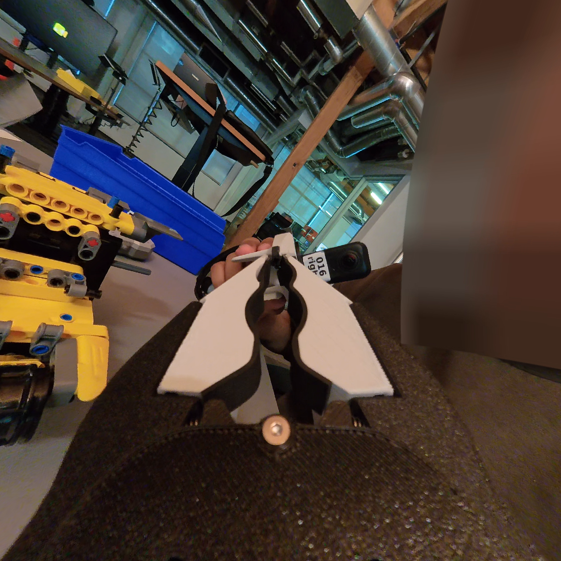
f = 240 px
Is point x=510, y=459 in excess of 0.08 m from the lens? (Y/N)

Y

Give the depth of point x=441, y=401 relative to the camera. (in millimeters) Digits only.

62

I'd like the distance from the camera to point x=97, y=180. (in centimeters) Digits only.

37.7

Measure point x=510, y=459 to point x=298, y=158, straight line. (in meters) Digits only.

2.997

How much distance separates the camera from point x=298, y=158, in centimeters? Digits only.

274.2

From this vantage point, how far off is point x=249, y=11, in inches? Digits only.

134.0

